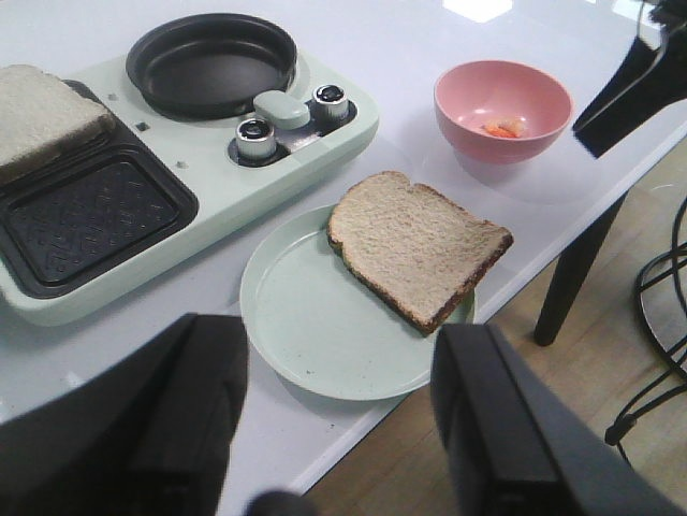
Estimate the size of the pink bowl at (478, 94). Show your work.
Actual span ≈ 12.8 cm
Opposite edges: (436, 112), (571, 112)
Apparent span = 571 - 436 = 135 px
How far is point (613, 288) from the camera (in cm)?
140.6
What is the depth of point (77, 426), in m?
0.072
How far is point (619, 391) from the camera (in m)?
1.224
